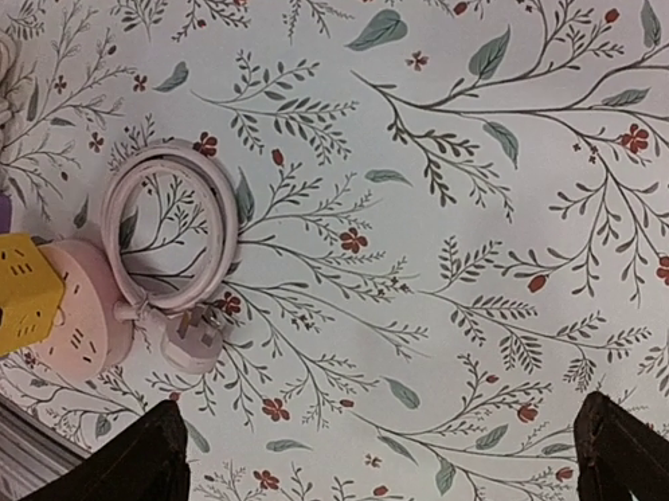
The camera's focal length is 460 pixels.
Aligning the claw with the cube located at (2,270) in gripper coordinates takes 0.233 meters left and 0.047 meters down.
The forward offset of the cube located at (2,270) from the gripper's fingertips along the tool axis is 0.116 meters.
